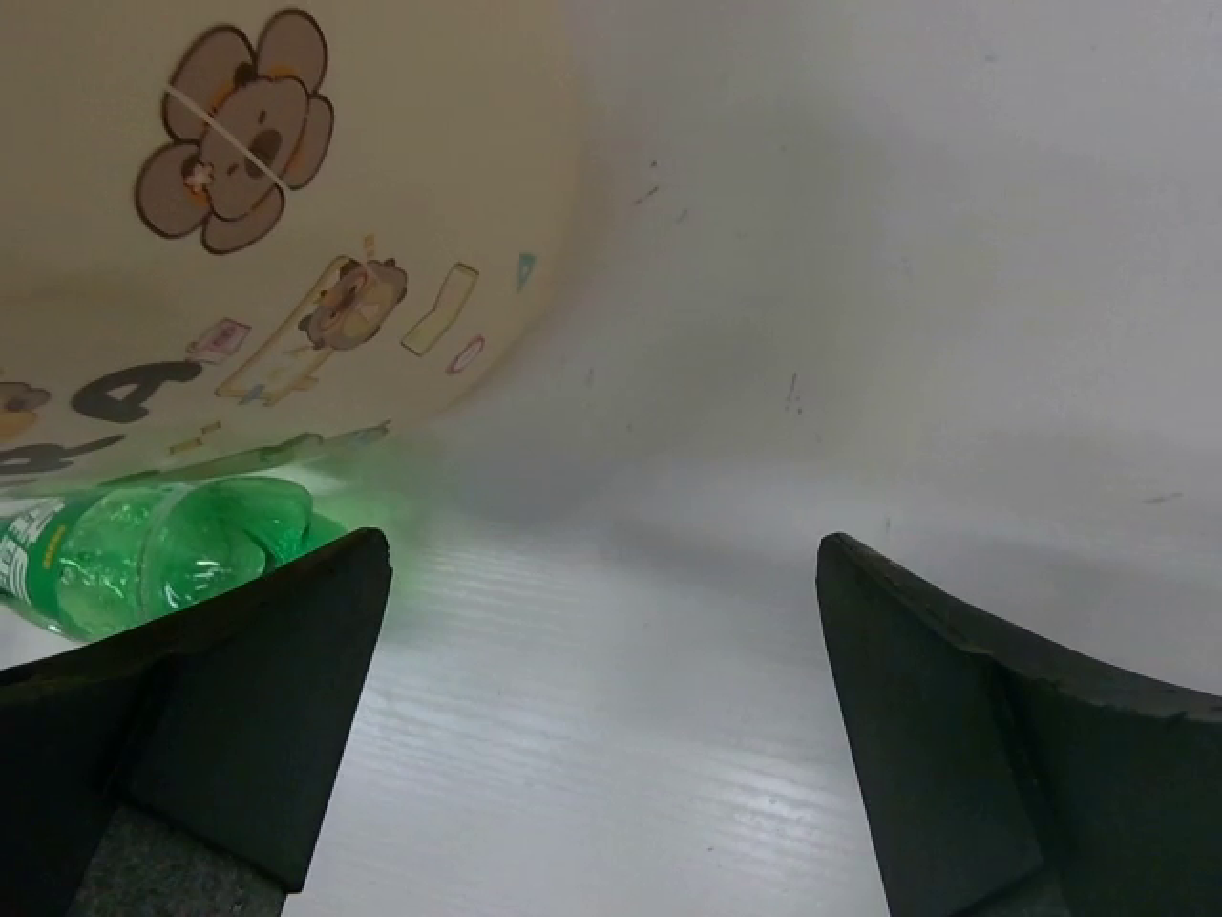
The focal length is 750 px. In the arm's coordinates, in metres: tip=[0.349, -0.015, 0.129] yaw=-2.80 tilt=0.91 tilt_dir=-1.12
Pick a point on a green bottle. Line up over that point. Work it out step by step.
Green bottle: at (96, 562)
Spot straight below the gripper: (656, 518)
Offset right in the picture ≈ -0.164 m
Offset up in the picture ≈ -0.012 m
Picture right, in the arm's axes = (cos(yaw), sin(yaw)) = (cos(-2.80), sin(-2.80)) = (-0.942, -0.335)
Picture up, in the arm's axes = (-sin(yaw), cos(yaw)) = (0.335, -0.942)
Move = offset right · picture right + offset up · picture up = -0.164 · (-0.942, -0.335) + (-0.012) · (0.335, -0.942) = (0.150, 0.066) m
Goal = tip + move = (0.349, -0.015) + (0.150, 0.066) = (0.499, 0.051) m
Distance to move = √(0.150² + 0.066²) = 0.164 m
Lined up to begin with (within 0.02 m)? 0.164 ≥ 0.02, so no
